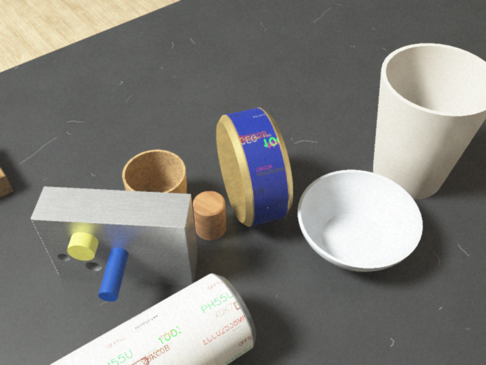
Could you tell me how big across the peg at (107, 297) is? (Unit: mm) 12 mm
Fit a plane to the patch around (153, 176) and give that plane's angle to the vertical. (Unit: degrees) 6 degrees
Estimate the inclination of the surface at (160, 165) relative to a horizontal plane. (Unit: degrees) 87 degrees
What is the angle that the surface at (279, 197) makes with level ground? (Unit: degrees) 78 degrees
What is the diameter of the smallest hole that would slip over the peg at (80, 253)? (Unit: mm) 17 mm
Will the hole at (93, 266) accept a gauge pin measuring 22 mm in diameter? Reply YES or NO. NO
